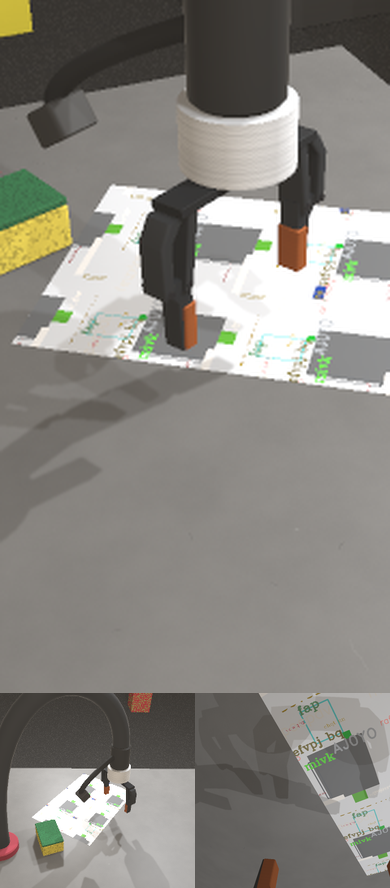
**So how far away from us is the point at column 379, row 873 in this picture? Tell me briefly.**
Approximately 21.8 centimetres.

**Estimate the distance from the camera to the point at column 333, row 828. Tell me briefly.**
Roughly 17.5 centimetres from the viewpoint.

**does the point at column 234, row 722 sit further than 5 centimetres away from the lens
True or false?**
true

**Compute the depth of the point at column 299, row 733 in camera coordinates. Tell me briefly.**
Depth: 12.4 centimetres.

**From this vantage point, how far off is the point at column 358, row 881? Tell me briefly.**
I'd say 23.9 centimetres.

